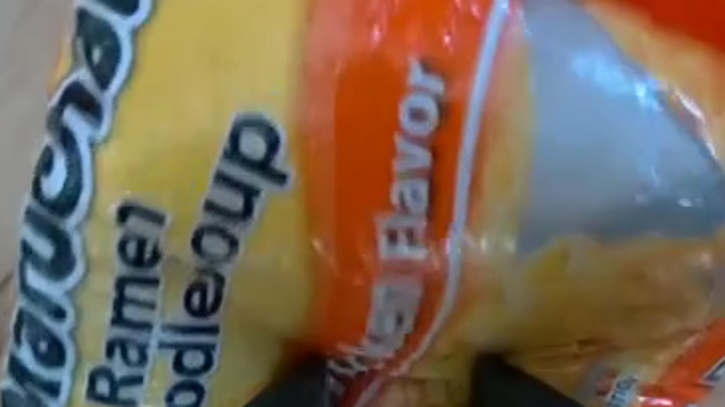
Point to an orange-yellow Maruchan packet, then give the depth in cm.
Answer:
[296, 163], 8.1 cm

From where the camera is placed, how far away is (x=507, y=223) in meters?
0.083

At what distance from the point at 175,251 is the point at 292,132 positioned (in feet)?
0.075

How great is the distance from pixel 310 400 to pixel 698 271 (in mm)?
53

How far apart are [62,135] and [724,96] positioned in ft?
0.269

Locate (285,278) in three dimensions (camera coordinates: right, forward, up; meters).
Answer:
(-0.011, 0.087, -0.010)

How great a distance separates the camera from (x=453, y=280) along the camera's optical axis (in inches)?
3.37

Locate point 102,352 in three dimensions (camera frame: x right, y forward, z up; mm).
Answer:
(-38, 90, -22)

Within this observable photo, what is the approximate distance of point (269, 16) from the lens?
78mm

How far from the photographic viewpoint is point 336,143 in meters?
0.081

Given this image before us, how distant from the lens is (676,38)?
8.2 centimetres

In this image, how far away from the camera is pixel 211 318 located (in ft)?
0.295

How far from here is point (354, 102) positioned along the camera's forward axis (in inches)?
3.11

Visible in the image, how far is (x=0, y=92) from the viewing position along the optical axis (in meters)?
0.125

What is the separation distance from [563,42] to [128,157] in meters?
0.055
